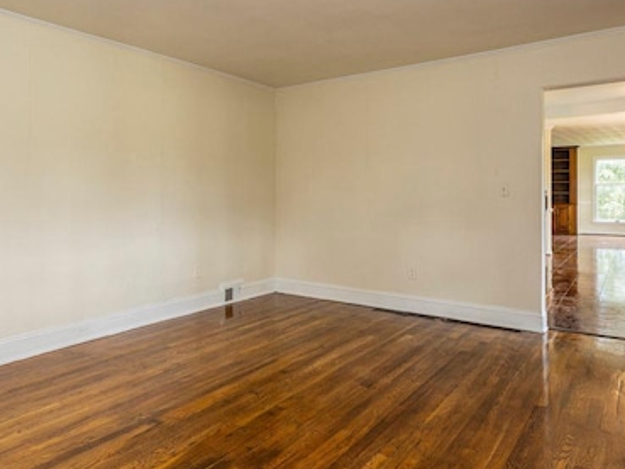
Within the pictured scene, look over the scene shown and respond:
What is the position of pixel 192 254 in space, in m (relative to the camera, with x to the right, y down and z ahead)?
(-1.25, 0.20, 4.97)

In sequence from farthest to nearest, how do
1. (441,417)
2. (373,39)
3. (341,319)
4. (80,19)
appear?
(341,319) → (373,39) → (80,19) → (441,417)

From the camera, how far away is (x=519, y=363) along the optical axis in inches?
150

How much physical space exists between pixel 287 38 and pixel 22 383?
3254 millimetres

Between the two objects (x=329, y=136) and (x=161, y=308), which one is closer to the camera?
(x=161, y=308)

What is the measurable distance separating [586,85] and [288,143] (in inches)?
120

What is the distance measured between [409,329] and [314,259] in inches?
64.1

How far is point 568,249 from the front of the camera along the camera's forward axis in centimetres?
1097

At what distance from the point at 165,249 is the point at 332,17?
259 centimetres

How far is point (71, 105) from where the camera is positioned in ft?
12.2

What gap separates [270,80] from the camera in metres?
5.57

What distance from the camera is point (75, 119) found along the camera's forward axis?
375 cm

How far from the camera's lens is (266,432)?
2.57 m

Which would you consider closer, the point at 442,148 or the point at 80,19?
the point at 80,19

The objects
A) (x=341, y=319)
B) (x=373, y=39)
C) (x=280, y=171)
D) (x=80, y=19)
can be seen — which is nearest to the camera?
(x=80, y=19)

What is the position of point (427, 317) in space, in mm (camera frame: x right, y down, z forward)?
(1099, 800, 5072)

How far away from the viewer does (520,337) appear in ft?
14.6

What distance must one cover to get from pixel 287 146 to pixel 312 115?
1.62 ft

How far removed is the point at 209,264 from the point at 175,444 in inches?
114

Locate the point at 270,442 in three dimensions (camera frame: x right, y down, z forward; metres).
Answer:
(-0.22, 1.01, 2.47)

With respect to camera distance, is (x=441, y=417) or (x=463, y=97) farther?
(x=463, y=97)

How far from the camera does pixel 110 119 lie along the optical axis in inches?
159

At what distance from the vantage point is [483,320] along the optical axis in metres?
4.88
